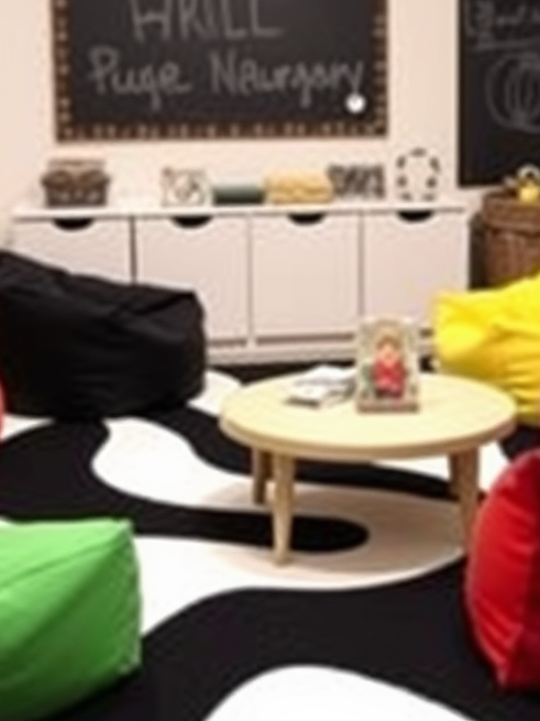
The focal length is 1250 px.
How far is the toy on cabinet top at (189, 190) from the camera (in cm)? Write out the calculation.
Endpoints: (160, 187), (211, 187)
Real size: about 21.2 cm
Size in pixels = 211 - 160 = 51 px
Depth = focal length * real size / size in pixels = 1250 * 21.2 / 51 = 519.6 cm
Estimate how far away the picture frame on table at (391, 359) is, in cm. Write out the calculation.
Endpoints: (386, 317), (385, 412)
Real size: about 23.9 cm
Size in pixels = sqrt((386 - 385)^2 + (412 - 317)^2) = 95 px
Depth = focal length * real size / size in pixels = 1250 * 23.9 / 95 = 314.5 cm
